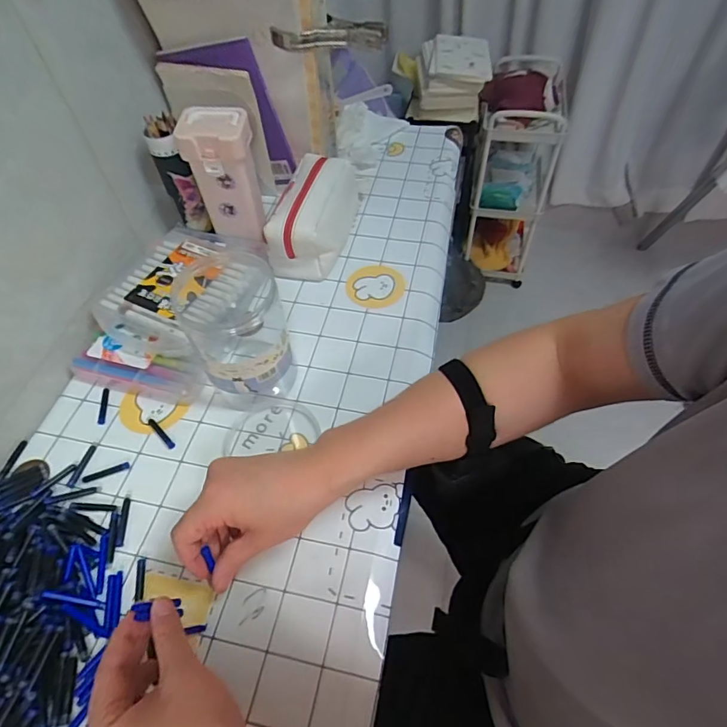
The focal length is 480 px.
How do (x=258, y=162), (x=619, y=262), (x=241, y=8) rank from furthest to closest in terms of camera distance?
(x=619, y=262)
(x=258, y=162)
(x=241, y=8)

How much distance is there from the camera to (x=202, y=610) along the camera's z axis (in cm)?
42.4

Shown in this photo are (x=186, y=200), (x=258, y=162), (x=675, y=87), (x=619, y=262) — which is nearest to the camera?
(x=186, y=200)

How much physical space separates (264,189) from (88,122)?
0.274 metres

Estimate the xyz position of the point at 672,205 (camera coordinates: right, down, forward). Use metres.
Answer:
(1.159, -0.590, 1.790)

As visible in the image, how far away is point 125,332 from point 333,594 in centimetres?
38.3

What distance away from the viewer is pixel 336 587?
1.424ft

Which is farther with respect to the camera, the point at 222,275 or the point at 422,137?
the point at 422,137

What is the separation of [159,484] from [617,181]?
192.5 centimetres

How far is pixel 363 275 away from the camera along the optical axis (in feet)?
2.208

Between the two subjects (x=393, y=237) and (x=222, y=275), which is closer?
(x=222, y=275)

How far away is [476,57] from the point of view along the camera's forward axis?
1291mm

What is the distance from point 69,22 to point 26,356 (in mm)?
356

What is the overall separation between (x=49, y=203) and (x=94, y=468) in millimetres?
294

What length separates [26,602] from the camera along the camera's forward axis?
411 millimetres

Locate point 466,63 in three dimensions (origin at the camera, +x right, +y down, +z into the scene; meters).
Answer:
(0.277, -0.808, 1.285)

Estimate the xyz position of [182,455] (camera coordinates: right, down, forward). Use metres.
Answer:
(-0.195, 0.100, 0.516)

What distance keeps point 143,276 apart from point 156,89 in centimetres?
26.2

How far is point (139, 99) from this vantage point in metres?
0.618

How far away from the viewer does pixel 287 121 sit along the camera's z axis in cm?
68.5

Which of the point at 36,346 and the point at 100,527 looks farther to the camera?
the point at 36,346

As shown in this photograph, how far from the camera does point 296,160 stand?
0.739m

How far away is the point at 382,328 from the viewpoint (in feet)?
2.022
